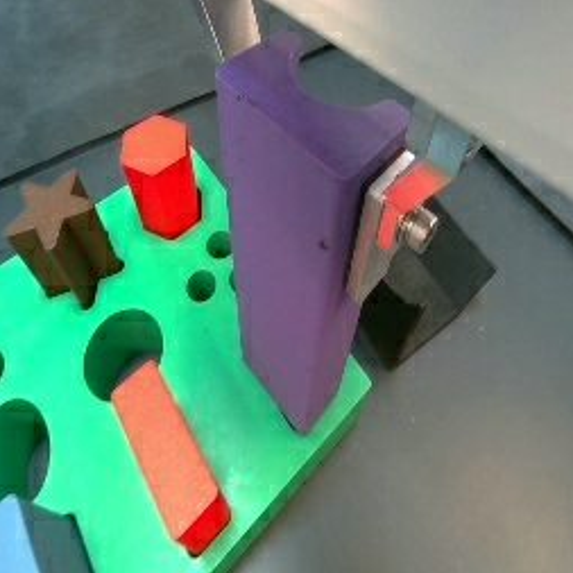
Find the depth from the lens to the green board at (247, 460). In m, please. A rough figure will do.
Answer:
Around 0.21 m.
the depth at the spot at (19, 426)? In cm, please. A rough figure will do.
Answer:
Around 24 cm.
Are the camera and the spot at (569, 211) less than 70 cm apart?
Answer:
Yep.
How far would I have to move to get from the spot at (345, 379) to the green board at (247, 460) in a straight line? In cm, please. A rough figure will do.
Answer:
Around 7 cm.
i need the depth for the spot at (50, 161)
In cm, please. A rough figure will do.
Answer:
Around 38 cm.
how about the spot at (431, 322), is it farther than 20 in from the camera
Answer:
Nope.
